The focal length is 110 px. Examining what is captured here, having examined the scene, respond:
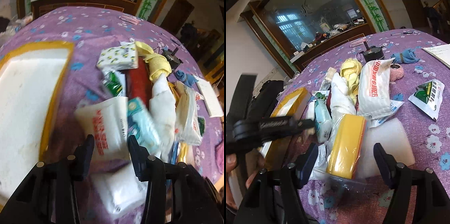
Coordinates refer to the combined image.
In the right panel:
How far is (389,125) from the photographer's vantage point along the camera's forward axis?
0.13 metres

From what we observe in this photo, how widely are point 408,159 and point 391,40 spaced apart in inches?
21.16

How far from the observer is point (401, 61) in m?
0.22

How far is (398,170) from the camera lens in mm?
62

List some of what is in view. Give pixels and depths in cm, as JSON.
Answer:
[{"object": "blue cloth", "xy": [405, 56], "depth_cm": 20.9}, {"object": "bagged yellow sponge", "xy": [347, 144], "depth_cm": 11.9}, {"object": "long white bag", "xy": [374, 89], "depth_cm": 14.4}, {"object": "white foam block", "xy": [388, 143], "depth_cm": 12.2}, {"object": "pink puff", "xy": [397, 72], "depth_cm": 19.0}]

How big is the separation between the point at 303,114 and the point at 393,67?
0.900 feet

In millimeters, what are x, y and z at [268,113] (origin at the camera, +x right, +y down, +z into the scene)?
(-899, 14, 1158)

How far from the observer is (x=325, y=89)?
294 mm

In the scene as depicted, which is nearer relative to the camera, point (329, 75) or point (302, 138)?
point (302, 138)

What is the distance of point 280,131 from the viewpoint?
0.367 feet

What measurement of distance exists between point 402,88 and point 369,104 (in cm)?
9.8

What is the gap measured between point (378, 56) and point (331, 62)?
0.34m

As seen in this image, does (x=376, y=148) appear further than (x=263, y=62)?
No

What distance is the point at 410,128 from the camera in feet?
0.41

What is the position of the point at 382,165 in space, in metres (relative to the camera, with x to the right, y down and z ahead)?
(0.038, 0.045, 0.076)

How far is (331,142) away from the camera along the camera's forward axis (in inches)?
5.80

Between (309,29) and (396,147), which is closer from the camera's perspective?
(396,147)

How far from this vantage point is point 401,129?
12.3 centimetres
